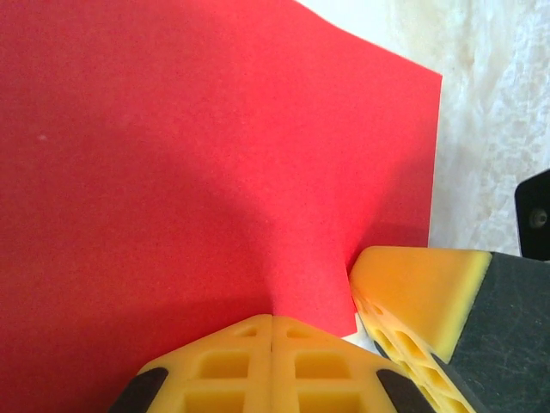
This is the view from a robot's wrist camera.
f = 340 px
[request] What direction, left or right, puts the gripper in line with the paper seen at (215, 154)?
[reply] The paper seen at (215, 154)? left.
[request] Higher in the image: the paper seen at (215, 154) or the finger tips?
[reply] In the image, the paper seen at (215, 154) appears higher than the finger tips.
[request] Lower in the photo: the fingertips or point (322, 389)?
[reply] Point (322, 389) is lower in the photo.
